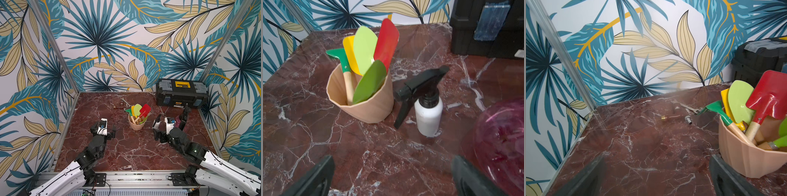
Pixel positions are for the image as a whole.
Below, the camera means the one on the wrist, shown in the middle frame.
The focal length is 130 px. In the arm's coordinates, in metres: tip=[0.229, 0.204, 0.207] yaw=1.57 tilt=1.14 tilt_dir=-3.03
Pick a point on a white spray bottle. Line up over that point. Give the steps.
White spray bottle: pixel (428, 115)
Spot straight below the gripper: (415, 182)
Gap right in the picture ≈ 0.039 m
Gap up in the picture ≈ 0.077 m
Picture right, in the arm's axes = (cos(yaw), sin(yaw)) = (cos(1.57), sin(1.57)) = (0.001, 1.000)
Picture up, in the arm's axes = (-sin(yaw), cos(yaw)) = (-1.000, 0.001)
Move = gap right × picture right + gap up × picture up = 0.039 × (0.001, 1.000) + 0.077 × (-1.000, 0.001) = (-0.077, 0.039) m
Target = tip + move = (0.229, 0.204) + (-0.077, 0.039) = (0.152, 0.243) m
Distance to move = √((-0.077)² + 0.039²) = 0.086 m
Lined up before moving (within 0.02 m)? 0.086 ≥ 0.02, so no
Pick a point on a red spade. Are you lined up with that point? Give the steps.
Red spade: pixel (386, 39)
Spot straight below the gripper: (415, 182)
Gap right in the picture ≈ -0.018 m
Gap up in the picture ≈ 0.192 m
Picture right, in the arm's axes = (cos(yaw), sin(yaw)) = (cos(1.57), sin(1.57)) = (0.001, 1.000)
Picture up, in the arm's axes = (-sin(yaw), cos(yaw)) = (-1.000, 0.001)
Move = gap right × picture right + gap up × picture up = -0.018 × (0.001, 1.000) + 0.192 × (-1.000, 0.001) = (-0.192, -0.018) m
Target = tip + move = (0.229, 0.204) + (-0.192, -0.018) = (0.037, 0.186) m
Distance to move = √((-0.192)² + (-0.018)²) = 0.193 m
Lined up (within 0.02 m)? 0.193 ≥ 0.02, so no
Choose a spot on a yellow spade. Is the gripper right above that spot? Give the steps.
Yellow spade: pixel (350, 53)
Spot straight below the gripper: (415, 182)
Gap right in the picture ≈ -0.116 m
Gap up in the picture ≈ 0.224 m
Picture right, in the arm's axes = (cos(yaw), sin(yaw)) = (cos(1.57), sin(1.57)) = (0.001, 1.000)
Picture up, in the arm's axes = (-sin(yaw), cos(yaw)) = (-1.000, 0.001)
Move = gap right × picture right + gap up × picture up = -0.116 × (0.001, 1.000) + 0.224 × (-1.000, 0.001) = (-0.224, -0.116) m
Target = tip + move = (0.229, 0.204) + (-0.224, -0.116) = (0.005, 0.088) m
Distance to move = √((-0.224)² + (-0.116)²) = 0.252 m
Lined up (within 0.02 m)? 0.252 ≥ 0.02, so no
